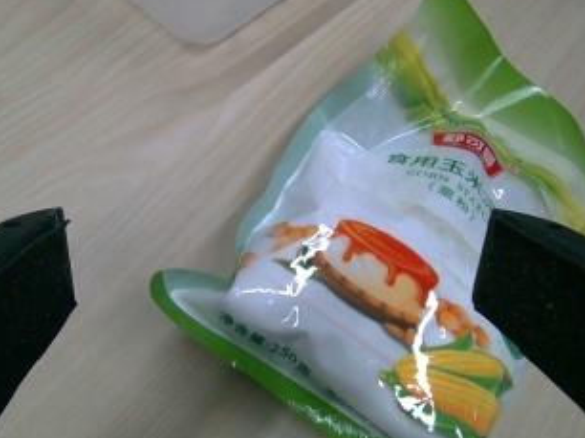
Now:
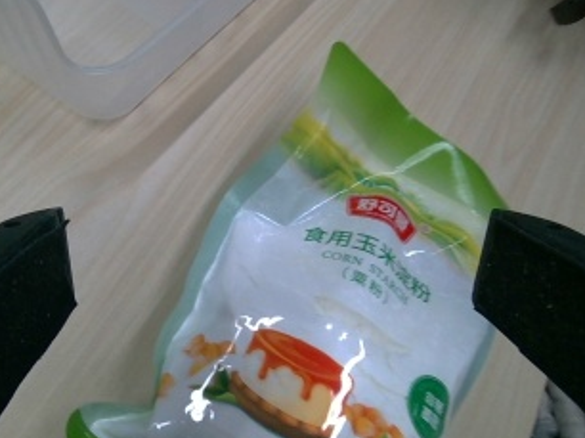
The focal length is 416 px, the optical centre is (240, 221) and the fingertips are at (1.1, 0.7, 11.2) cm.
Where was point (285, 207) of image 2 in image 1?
[370, 132]
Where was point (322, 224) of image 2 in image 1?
[405, 151]
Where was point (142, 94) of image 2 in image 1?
[235, 24]
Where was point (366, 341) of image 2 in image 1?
[451, 246]
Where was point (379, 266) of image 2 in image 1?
[466, 187]
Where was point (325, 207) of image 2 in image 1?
[409, 138]
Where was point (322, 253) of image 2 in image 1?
[406, 172]
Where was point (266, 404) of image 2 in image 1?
[349, 283]
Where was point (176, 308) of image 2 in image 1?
[258, 204]
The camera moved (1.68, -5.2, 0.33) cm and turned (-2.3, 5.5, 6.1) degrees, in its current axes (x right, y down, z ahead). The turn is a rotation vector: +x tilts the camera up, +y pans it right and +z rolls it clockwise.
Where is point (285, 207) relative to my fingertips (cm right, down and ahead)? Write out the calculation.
In image 1: (370, 132)
Lens distortion: small
Corrected for the turn = (370, 132) rotated by (2.3, -5.5, -6.1) degrees = (318, 106)
Parallax in y = 106 − 207 = -101 px
Pixels from centre = 106 − 221 = -115 px
Depth = (focal length × move down − pixels from centre × move ahead) ÷ parallax = (416 × (-5.2) − (-115) × 0.33) ÷ (-101) = (-2163.2 − (-37.95)) ÷ (-101) = -2125.25 ÷ (-101) = 21.0 cm
Right of the camera = (x − centre x) × depth ÷ focal length = (285 − 240) × 21.0 ÷ 416 = 2.3 cm
Down from the camera = (y − centre y) × depth ÷ focal length = (207 − 221) × 21.0 ÷ 416 = -0.7 cm
From the fingertips = (right, down, depth) − fingertips = (2.3, -0.7, 21.0) − (1.1, 0.7, 11.2) = (1.2, -1.4, 9.8) cm
Would the fingertips close on that exact spot? no
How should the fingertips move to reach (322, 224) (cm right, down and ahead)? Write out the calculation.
In image 1: (405, 151)
Lens distortion: small
Corrected for the turn = (405, 151) rotated by (2.3, -5.5, -6.1) degrees = (353, 122)
Parallax in y = 122 − 224 = -102 px
Pixels from centre = 122 − 221 = -99 px
Depth = (focal length × move down − pixels from centre × move ahead) ÷ parallax = (416 × (-5.2) − (-99) × 0.33) ÷ (-102) = (-2163.2 − (-32.67)) ÷ (-102) = -2130.53 ÷ (-102) = 20.9 cm
Right of the camera = (x − centre x) × depth ÷ focal length = (322 − 240) × 20.9 ÷ 416 = 4.1 cm
Down from the camera = (y − centre y) × depth ÷ focal length = (224 − 221) × 20.9 ÷ 416 = 0.2 cm
From the fingertips = (right, down, depth) − fingertips = (4.1, 0.2, 20.9) − (1.1, 0.7, 11.2) = (3.0, -0.5, 9.7) cm
Would the fingertips close on that exact spot? no
